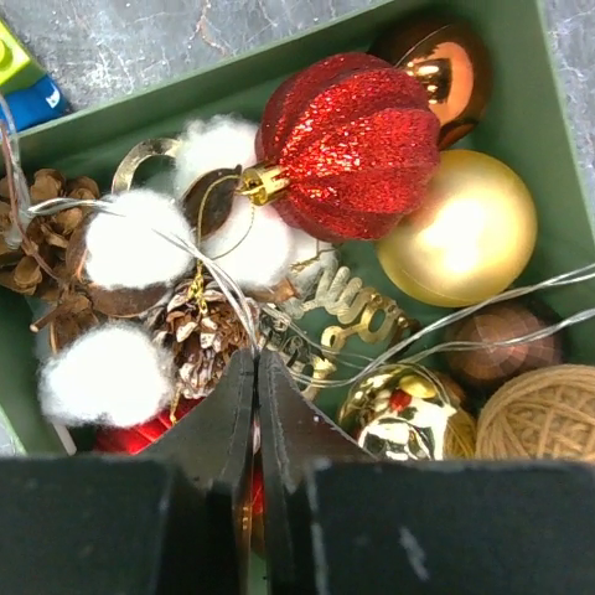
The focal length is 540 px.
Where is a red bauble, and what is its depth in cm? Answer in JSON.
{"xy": [351, 129], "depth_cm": 14.3}
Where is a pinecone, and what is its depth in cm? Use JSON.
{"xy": [205, 335], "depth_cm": 17.6}
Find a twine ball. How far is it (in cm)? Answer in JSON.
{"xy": [573, 412], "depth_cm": 15.6}
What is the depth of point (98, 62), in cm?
20.1
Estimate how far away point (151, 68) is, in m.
0.204
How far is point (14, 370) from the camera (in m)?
0.163
